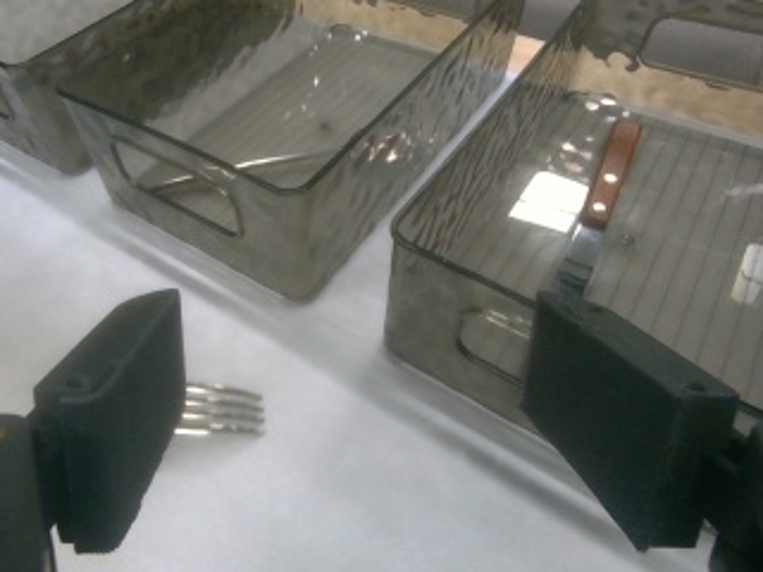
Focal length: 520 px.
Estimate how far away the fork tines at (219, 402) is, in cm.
21.7
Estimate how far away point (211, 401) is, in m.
0.22
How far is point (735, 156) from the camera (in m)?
0.31
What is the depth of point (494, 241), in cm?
28.0
